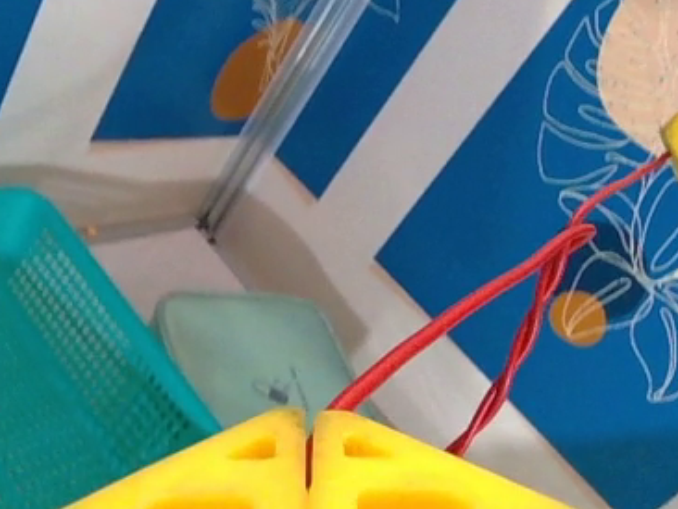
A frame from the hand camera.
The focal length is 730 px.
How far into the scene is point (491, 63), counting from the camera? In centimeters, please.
82.9 cm.
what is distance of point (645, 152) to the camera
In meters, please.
About 0.757 m.
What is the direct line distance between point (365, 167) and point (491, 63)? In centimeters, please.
The distance is about 20.9 cm.
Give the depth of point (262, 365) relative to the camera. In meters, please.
Depth: 0.751 m.
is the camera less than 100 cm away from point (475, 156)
yes
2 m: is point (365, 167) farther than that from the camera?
no
